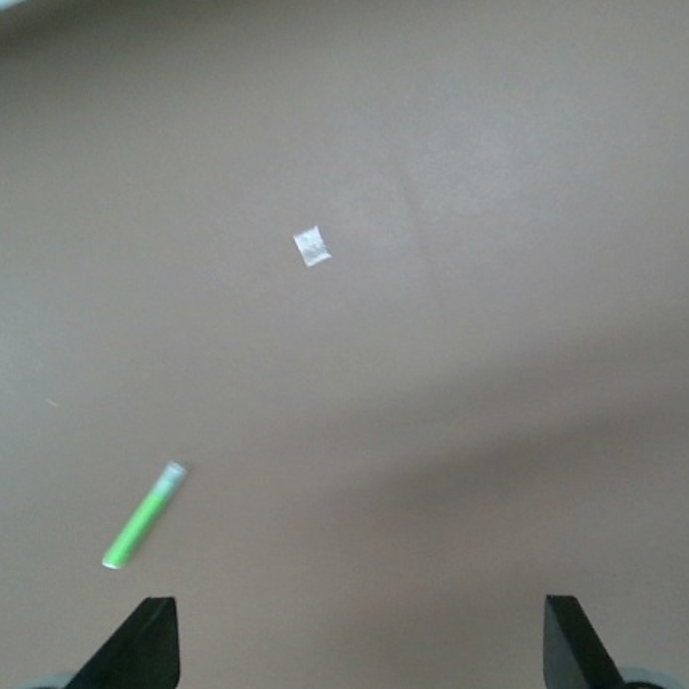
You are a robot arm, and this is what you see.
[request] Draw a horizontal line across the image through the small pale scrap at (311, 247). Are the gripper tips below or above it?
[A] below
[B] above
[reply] A
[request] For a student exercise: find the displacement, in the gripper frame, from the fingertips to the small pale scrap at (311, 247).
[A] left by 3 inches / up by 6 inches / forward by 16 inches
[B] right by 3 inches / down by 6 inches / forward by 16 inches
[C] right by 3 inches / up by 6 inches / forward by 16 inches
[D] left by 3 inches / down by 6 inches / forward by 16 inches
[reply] A
